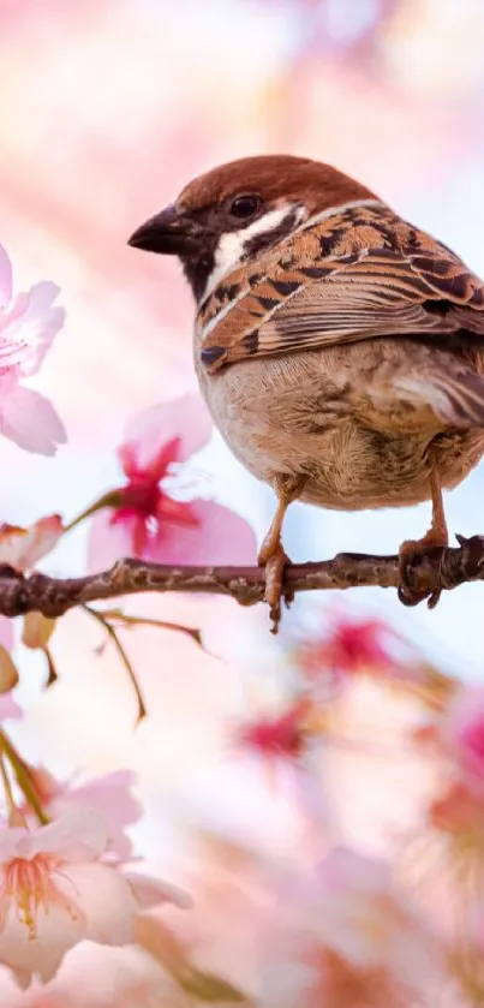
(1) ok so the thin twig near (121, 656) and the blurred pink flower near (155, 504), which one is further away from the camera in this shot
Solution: the blurred pink flower
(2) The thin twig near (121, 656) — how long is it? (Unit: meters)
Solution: 0.018 meters
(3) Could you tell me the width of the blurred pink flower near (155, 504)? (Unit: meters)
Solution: 0.026 meters
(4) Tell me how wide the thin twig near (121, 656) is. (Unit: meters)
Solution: 0.001 meters
